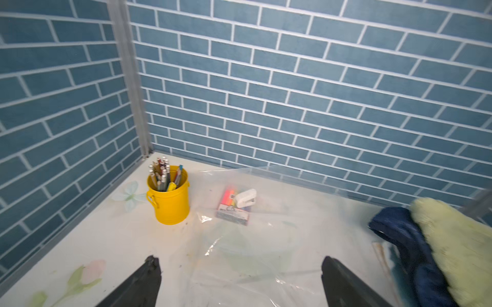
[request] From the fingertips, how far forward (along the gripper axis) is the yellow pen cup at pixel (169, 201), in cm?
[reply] 25.8cm
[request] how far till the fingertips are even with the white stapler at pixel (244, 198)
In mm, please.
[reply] 368mm
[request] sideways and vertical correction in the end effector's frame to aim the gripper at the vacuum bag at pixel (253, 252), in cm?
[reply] 2.9cm right, 28.6cm down
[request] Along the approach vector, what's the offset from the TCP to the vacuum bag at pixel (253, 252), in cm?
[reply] 22.1cm
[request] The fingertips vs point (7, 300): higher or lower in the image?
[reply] Higher
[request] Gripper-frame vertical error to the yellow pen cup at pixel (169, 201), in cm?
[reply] 16.9cm down
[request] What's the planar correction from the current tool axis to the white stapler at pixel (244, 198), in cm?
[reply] 1.1cm right, 24.6cm down
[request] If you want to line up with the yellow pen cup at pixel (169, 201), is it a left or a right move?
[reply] Left
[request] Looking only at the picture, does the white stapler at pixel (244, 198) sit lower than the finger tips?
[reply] No
